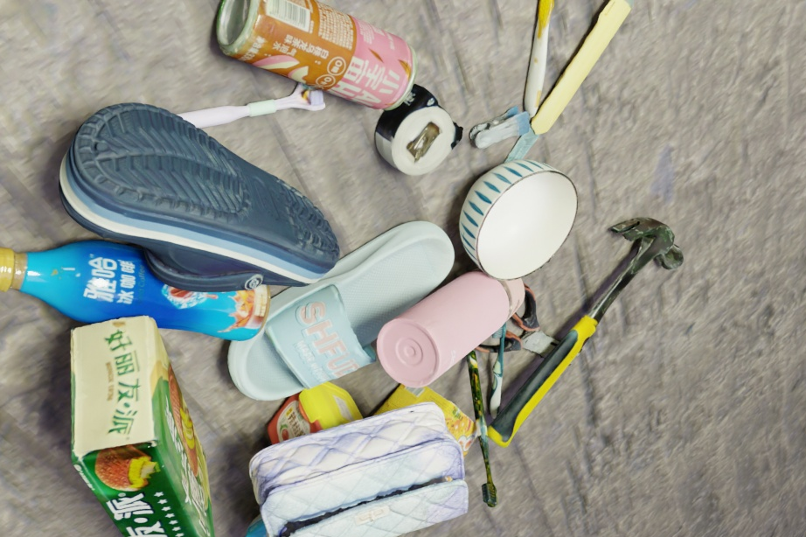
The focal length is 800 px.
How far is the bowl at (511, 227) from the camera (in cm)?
77.1
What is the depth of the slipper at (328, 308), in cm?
74.6
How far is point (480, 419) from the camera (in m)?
0.85
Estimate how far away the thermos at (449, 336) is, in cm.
77.2
